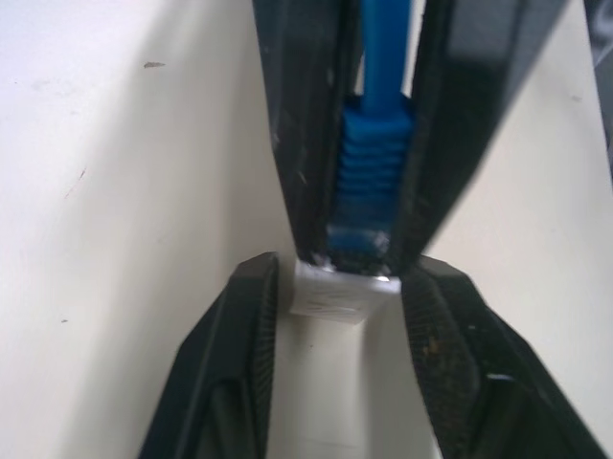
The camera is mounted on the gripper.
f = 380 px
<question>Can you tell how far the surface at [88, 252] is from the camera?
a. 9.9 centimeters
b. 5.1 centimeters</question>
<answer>a</answer>
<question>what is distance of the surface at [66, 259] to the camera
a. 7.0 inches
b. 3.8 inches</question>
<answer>b</answer>
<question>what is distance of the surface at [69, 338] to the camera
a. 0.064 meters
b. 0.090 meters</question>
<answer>b</answer>
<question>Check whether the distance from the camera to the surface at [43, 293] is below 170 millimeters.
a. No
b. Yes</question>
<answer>b</answer>
